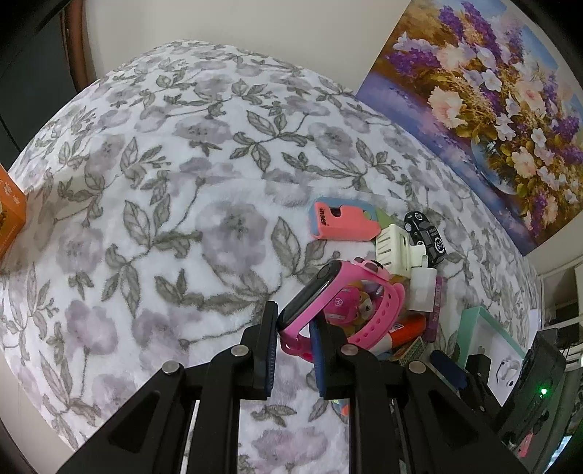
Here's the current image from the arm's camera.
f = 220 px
**Which is more close to camera, the floral blanket near 145,182 or the spot at pixel 459,170?**
the floral blanket near 145,182

**From the camera, how far is the spot at pixel 114,209?**
about 17.0 cm

**Of the two, the spot at pixel 327,188 and the spot at pixel 462,167, which one is farther back?**
the spot at pixel 462,167

**The spot at pixel 442,261 nearer to the lens than the spot at pixel 271,64?**
yes

**The spot at pixel 480,233 — depth?**
about 30.0 cm

**What's the spatial distance between the spot at pixel 480,233 and the spot at pixel 327,188?**
about 32.2 cm

**Could you tell me how far apart the spot at pixel 271,64 and the floral blanket near 145,182 really are?**
about 33.9 cm

